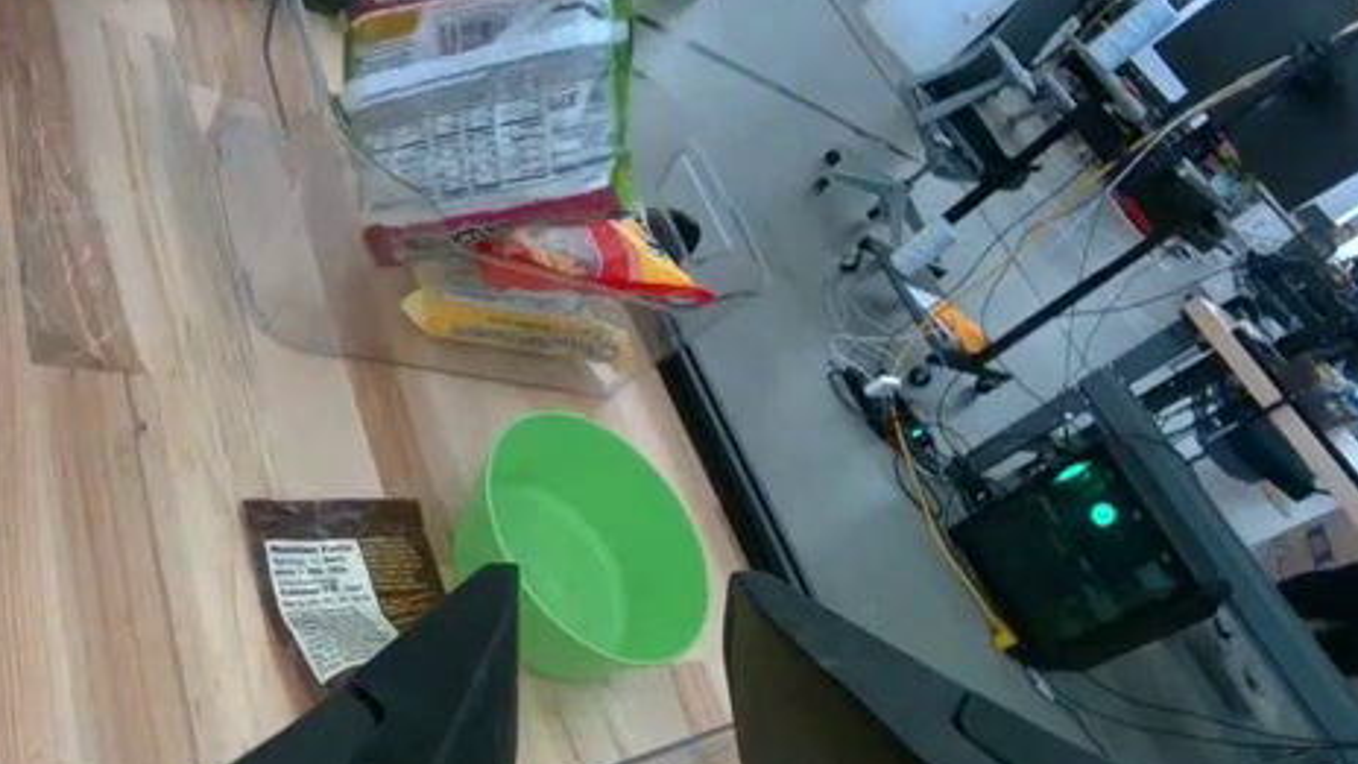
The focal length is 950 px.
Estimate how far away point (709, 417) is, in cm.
57.2
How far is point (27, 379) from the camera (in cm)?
32.9
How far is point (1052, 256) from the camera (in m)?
3.325
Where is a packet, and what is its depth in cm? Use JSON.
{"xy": [340, 548], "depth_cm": 37.0}
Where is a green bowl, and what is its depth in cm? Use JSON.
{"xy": [575, 504], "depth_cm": 45.7}
